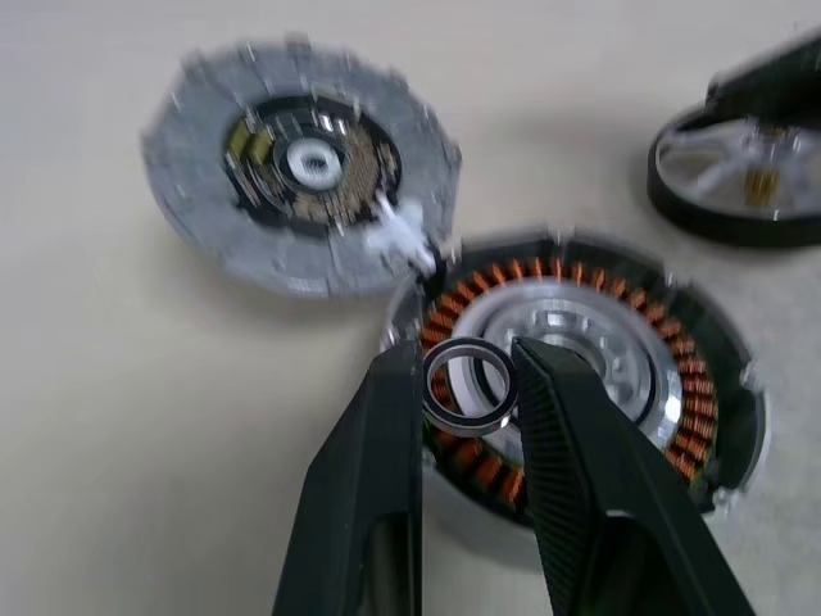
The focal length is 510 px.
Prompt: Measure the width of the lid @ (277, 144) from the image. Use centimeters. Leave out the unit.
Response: 8.6

